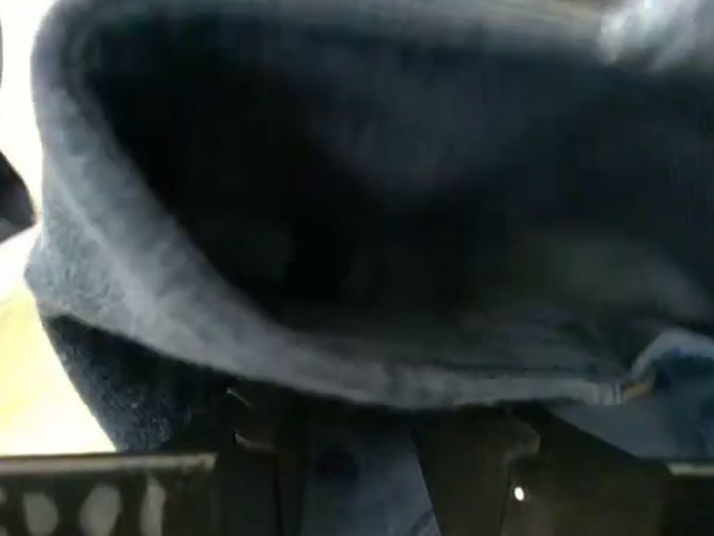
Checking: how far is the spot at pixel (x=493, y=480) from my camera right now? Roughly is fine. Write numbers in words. seven centimetres
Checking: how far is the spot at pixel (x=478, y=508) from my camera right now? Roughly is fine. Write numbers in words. seven centimetres
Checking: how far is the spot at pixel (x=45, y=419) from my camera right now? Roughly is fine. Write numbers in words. twenty-five centimetres
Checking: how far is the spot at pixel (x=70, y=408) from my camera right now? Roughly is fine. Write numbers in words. twenty-six centimetres
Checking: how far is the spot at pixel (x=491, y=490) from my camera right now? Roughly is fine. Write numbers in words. seven centimetres
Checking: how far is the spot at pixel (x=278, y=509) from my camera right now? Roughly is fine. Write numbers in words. six centimetres
